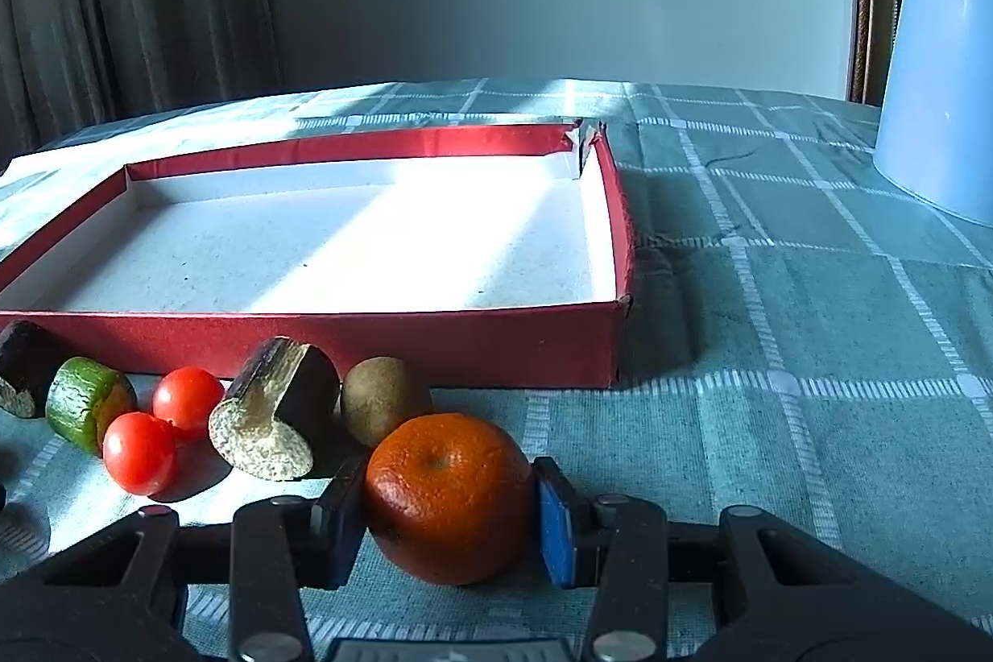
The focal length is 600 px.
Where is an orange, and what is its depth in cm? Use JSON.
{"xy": [448, 482], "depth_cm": 12.0}
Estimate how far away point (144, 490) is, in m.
0.170
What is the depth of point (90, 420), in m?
0.179
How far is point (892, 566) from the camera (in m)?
0.124
